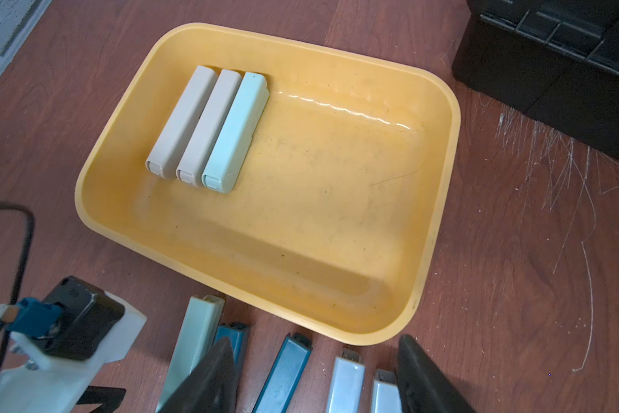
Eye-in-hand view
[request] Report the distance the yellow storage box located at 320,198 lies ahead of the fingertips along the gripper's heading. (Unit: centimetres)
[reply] approx. 21.8 centimetres
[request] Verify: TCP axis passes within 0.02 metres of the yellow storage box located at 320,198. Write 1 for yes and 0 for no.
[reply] 0
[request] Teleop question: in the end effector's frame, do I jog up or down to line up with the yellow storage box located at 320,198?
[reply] down
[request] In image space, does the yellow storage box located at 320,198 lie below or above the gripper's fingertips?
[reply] above
